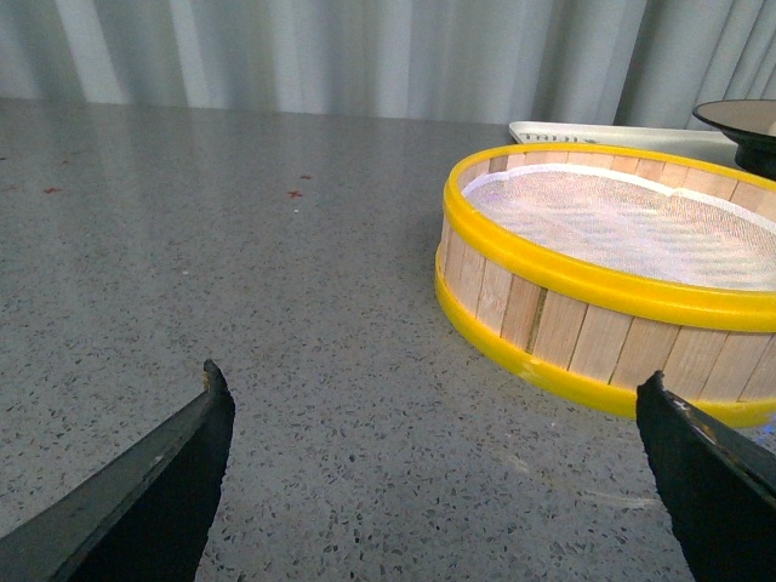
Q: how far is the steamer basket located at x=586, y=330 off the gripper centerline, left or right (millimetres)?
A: 75 mm to the right to line up with the steamer basket located at x=586, y=330.
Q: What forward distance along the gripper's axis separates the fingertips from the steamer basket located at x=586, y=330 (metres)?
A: Roughly 0.092 m.
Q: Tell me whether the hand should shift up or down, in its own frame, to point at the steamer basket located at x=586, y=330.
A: For pointing at the steamer basket located at x=586, y=330, the required vertical shift in the gripper's frame is down.
